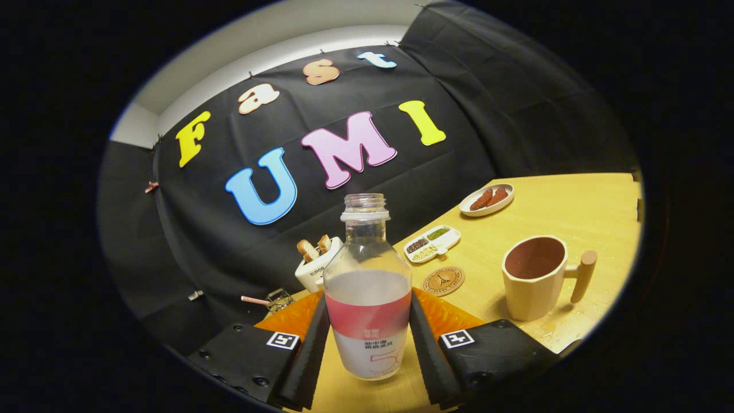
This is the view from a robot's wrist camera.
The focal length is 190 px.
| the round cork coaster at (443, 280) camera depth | 324 millimetres |
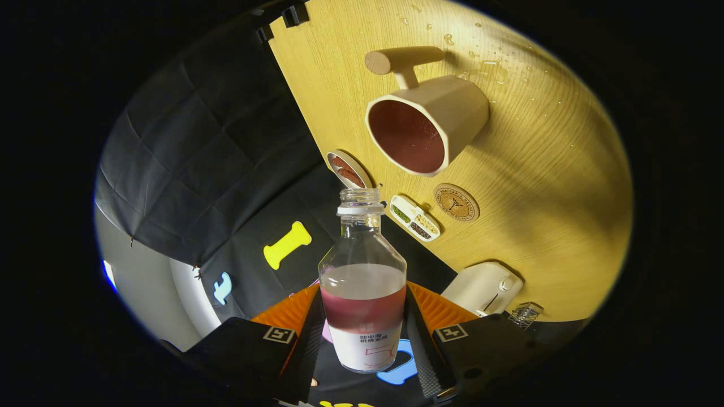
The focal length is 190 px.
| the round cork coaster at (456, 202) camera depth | 298 millimetres |
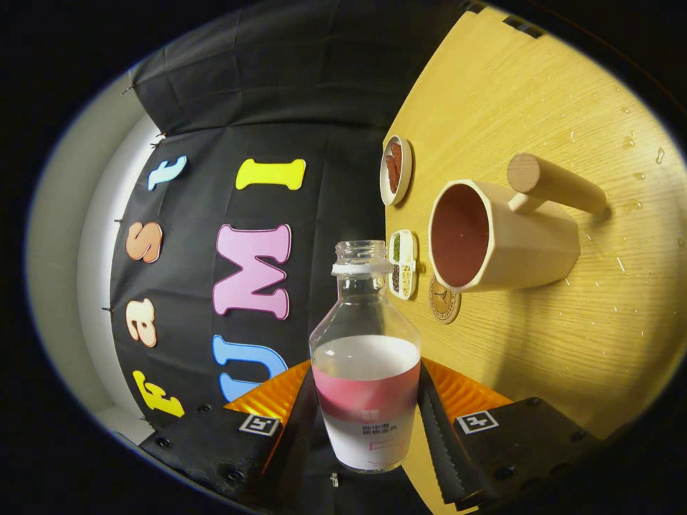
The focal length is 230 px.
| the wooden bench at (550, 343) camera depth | 118 millimetres |
